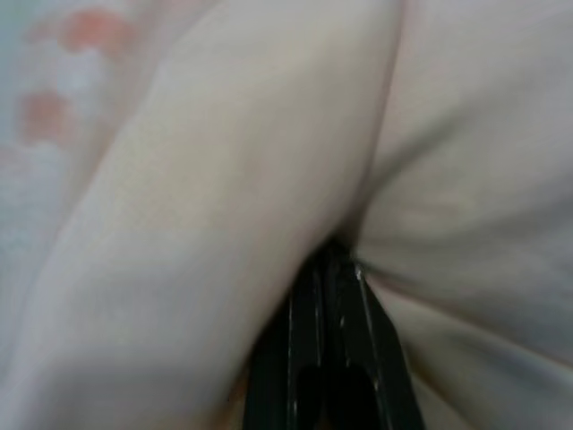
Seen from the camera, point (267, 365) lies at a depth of 6.2 cm.
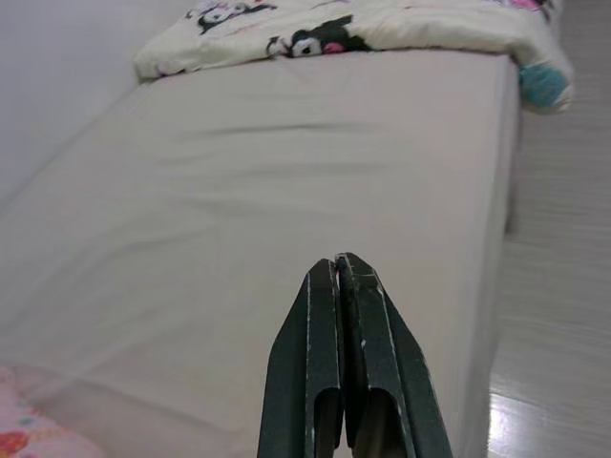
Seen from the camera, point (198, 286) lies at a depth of 48.6 cm.
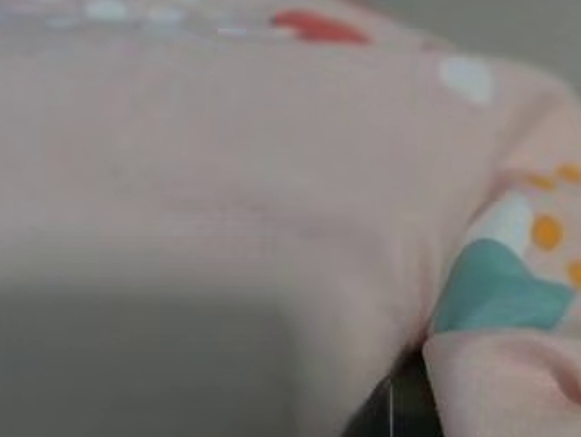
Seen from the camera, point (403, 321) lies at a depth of 9.6 cm.
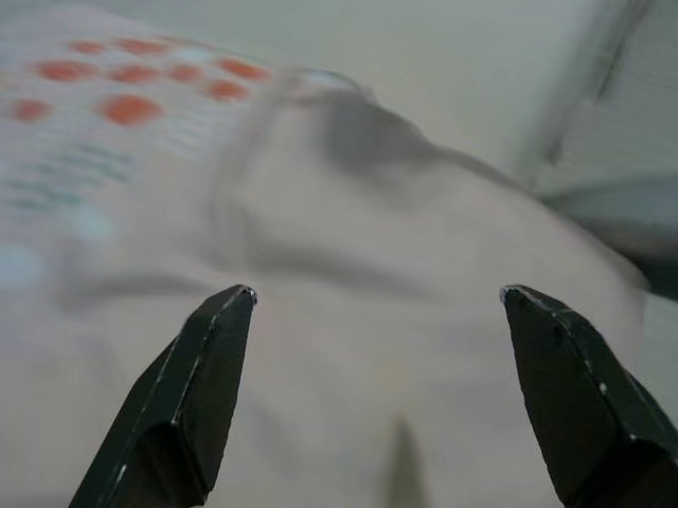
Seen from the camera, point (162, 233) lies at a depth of 18.9 cm.
